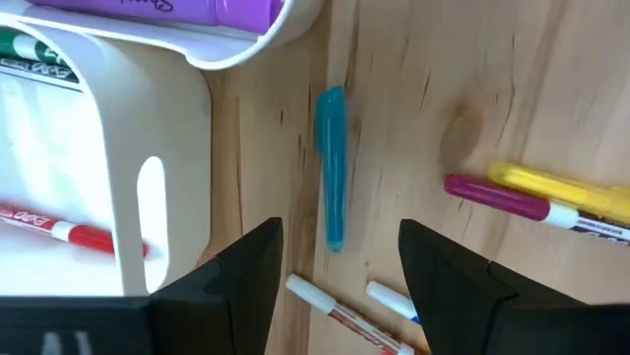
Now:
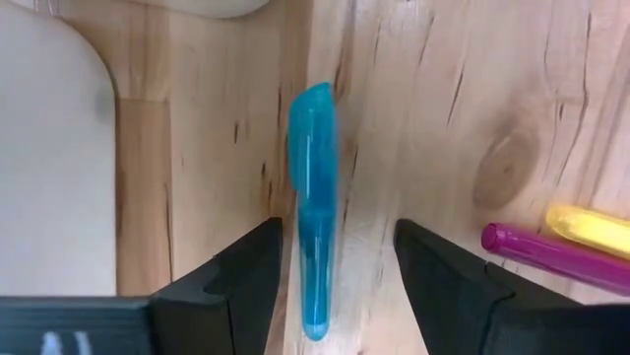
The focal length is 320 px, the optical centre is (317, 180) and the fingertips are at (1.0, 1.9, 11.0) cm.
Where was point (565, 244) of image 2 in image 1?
[504, 189]
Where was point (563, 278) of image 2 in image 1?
[503, 212]
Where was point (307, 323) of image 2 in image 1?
[330, 240]
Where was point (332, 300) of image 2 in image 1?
[346, 226]
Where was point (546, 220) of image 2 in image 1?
[491, 171]
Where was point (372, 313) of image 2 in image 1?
[375, 232]
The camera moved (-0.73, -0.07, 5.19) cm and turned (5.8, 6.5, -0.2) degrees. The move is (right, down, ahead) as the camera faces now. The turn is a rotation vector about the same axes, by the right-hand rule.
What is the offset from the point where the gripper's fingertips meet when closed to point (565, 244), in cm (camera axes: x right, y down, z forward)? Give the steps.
In image 1: (504, 189)
Lens distortion: small
Corrected for the turn = (504, 189) rotated by (-5.8, -6.5, 0.2) degrees = (459, 221)
Disparity in x = 459 − 565 = -106 px
Pixels from centre = 459 − 317 = 142 px
Depth = (focal length × move right − pixels from centre × move ahead) / disparity = (320 × (-0.73) − 142 × 5.19) / (-106) = (-233.6 − 736.98) / (-106) = -970.58 / (-106) = 9.2 cm
Right of the camera = (x − centre x) × depth / focal length = (565 − 317) × 9.2 / 320 = 7.1 cm
Down from the camera = (y − centre y) × depth / focal length = (244 − 180) × 9.2 / 320 = 1.8 cm
Offset = (right, down, depth) − fingertips = (7.1, 1.8, 9.2) − (1.0, 1.9, 11.0) = (6.1, -0.1, -1.8) cm
Between the fingers? no
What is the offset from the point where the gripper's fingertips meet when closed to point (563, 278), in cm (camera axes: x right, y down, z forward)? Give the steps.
In image 1: (503, 212)
Lens distortion: small
Corrected for the turn = (503, 212) rotated by (-5.8, -6.5, 0.2) degrees = (459, 243)
Disparity in x = 459 − 563 = -104 px
Pixels from centre = 459 − 317 = 142 px
Depth = (focal length × move right − pixels from centre × move ahead) / disparity = (320 × (-0.73) − 142 × 5.19) / (-104) = (-233.6 − 736.98) / (-104) = -970.58 / (-104) = 9.3 cm
Right of the camera = (x − centre x) × depth / focal length = (563 − 317) × 9.3 / 320 = 7.1 cm
Down from the camera = (y − centre y) × depth / focal length = (278 − 180) × 9.3 / 320 = 2.8 cm
Offset = (right, down, depth) − fingertips = (7.1, 2.8, 9.3) − (1.0, 1.9, 11.0) = (6.1, 0.9, -1.7) cm
Between the fingers? no
